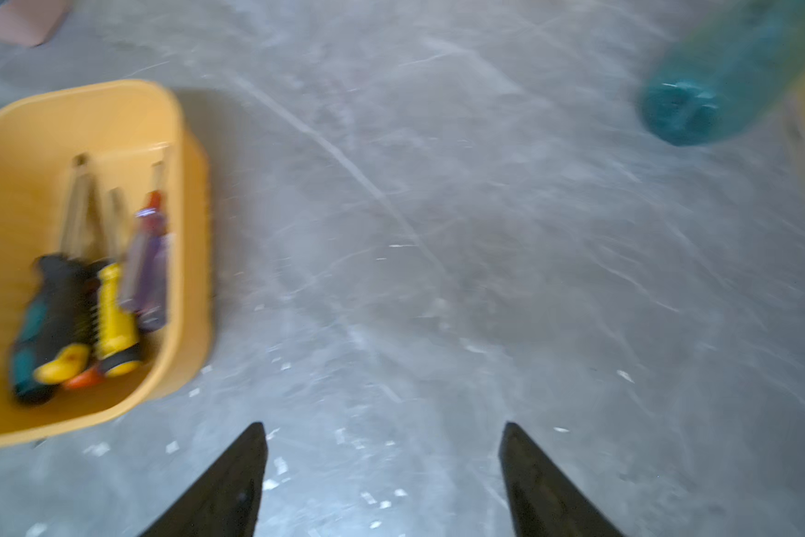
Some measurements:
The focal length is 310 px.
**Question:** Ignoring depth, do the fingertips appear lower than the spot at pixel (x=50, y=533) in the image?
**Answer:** no

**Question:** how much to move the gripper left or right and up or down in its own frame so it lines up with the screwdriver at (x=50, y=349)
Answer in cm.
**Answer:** left 23.6 cm, down 6.7 cm

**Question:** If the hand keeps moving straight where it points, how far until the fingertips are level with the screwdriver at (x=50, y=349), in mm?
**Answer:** 111 mm

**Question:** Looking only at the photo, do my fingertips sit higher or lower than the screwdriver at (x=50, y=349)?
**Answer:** lower

